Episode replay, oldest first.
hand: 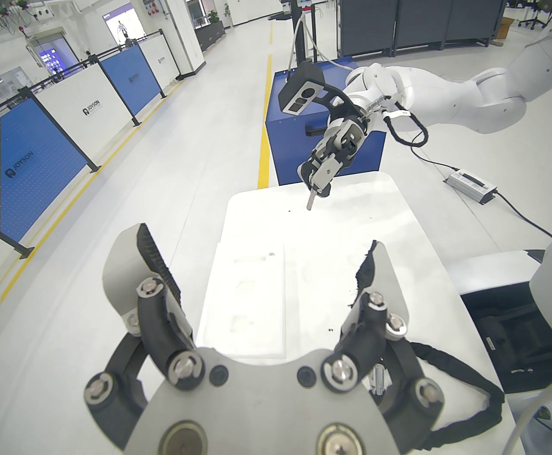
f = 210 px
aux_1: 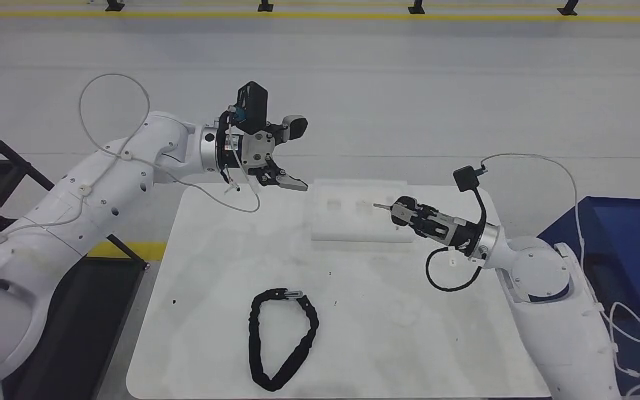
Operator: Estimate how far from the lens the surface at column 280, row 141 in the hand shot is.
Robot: 74 centimetres.
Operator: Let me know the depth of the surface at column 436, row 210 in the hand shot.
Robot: 127 centimetres.
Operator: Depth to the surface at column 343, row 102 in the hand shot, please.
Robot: 32 centimetres.
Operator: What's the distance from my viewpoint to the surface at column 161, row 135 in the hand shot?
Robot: 307 centimetres.
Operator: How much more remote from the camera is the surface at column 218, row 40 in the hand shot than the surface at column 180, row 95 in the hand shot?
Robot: 177 centimetres.
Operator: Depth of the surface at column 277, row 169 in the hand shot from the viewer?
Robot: 83 centimetres.
